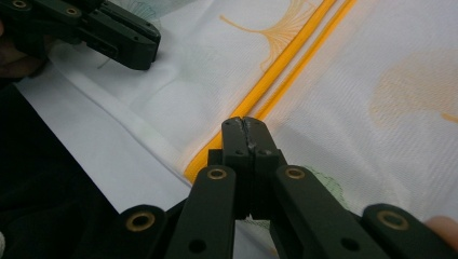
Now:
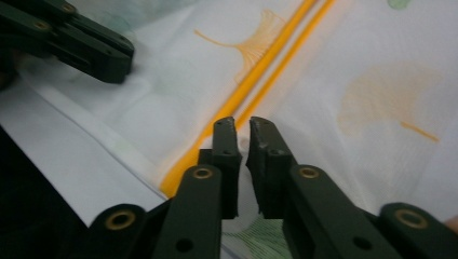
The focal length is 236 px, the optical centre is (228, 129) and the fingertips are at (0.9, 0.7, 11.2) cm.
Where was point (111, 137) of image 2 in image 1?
[137, 123]
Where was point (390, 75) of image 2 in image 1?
[431, 63]
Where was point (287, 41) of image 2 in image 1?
[317, 27]
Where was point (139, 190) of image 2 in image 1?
[164, 175]
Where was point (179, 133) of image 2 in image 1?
[203, 120]
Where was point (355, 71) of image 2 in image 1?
[391, 59]
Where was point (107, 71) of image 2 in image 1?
[133, 57]
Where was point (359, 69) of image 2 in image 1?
[395, 57]
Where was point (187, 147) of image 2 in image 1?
[211, 134]
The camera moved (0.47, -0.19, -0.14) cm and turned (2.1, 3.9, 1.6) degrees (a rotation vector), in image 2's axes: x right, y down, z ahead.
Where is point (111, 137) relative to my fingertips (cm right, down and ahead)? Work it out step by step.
Same point in image 1: (137, 123)
Lens distortion: small
Corrected for the turn = (137, 123) rotated by (-2.1, -3.9, -1.6) degrees = (118, 134)
Shift in x = 118 - 111 = 7 px, too small to triangulate
Estimated depth ≈ 14.2 cm
Right of the camera = (x - centre x) × depth / focal length = (111 - 228) × 14.2 / 236 = -7.0 cm
Down from the camera = (y - centre y) × depth / focal length = (137 - 129) × 14.2 / 236 = 0.5 cm
Offset = (right, down, depth) - fingertips = (-7.0, 0.5, 14.2) - (0.9, 0.7, 11.2) = (-7.9, -0.2, 3.0) cm
Between the fingers? no
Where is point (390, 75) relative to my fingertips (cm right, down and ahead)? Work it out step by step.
Same point in image 1: (431, 63)
Lens distortion: small
Corrected for the turn = (431, 63) rotated by (-2.1, -3.9, -1.6) degrees = (401, 70)
Shift in x = 401 - 390 = 11 px
Pixels from centre = 401 - 228 = 173 px
Depth = (focal length × move right - pixels from centre × move ahead) / shift = (236 × 0.47 - 173 × (-0.14)) / 11 = (110.92 - (-24.22)) / 11 = 135.14 / 11 = 12.3 cm
Right of the camera = (x - centre x) × depth / focal length = (390 - 228) × 12.3 / 236 = 8.4 cm
Down from the camera = (y - centre y) × depth / focal length = (75 - 129) × 12.3 / 236 = -2.8 cm
Offset = (right, down, depth) - fingertips = (8.4, -2.8, 12.3) - (0.9, 0.7, 11.2) = (7.5, -3.5, 1.1) cm
Between the fingers? no
